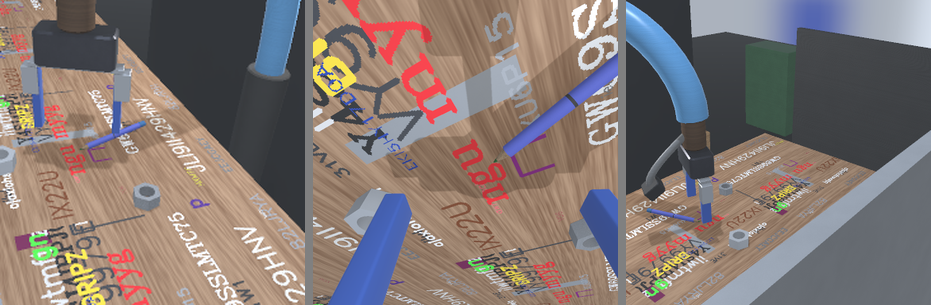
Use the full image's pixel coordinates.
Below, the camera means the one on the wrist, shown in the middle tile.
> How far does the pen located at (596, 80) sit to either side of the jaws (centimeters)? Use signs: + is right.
5.2
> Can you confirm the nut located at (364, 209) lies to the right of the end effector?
nope
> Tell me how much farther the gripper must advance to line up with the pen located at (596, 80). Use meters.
0.033
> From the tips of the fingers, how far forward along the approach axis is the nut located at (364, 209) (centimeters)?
2.1
